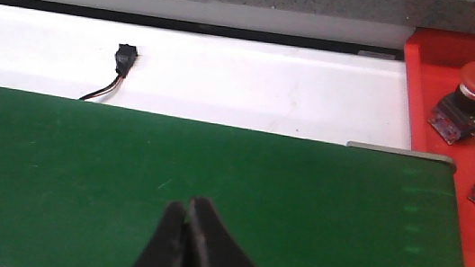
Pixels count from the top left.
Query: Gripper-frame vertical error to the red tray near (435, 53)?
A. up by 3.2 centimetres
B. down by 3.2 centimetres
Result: B.
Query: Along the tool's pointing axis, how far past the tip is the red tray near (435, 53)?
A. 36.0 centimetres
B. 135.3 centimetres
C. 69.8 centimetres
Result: A.
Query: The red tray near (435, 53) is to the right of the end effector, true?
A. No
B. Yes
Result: B.
